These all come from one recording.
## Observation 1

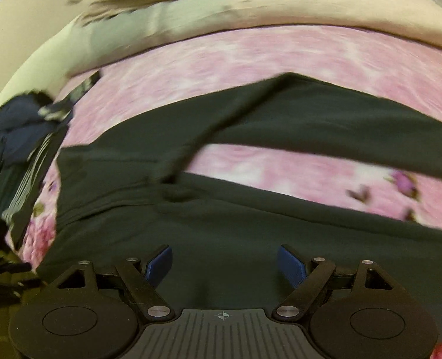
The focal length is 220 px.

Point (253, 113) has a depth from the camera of 0.327 m.
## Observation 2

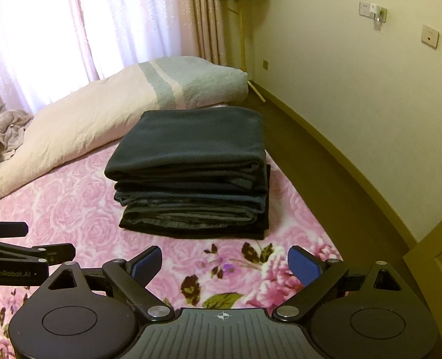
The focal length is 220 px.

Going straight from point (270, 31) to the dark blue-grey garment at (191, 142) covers 1.651 m.
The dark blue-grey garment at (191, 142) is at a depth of 0.421 m.
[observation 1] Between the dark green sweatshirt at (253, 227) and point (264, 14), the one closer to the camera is the dark green sweatshirt at (253, 227).
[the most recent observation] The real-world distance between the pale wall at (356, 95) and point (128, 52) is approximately 1.642 m.
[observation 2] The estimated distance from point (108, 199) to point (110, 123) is 0.316 m.
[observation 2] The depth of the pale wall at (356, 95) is 1.041 m.
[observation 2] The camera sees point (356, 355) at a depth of 0.031 m.
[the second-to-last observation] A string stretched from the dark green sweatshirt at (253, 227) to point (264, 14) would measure 0.567 m.
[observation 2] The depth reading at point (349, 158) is 1.285 m.
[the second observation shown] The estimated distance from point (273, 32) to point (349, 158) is 1.156 m.
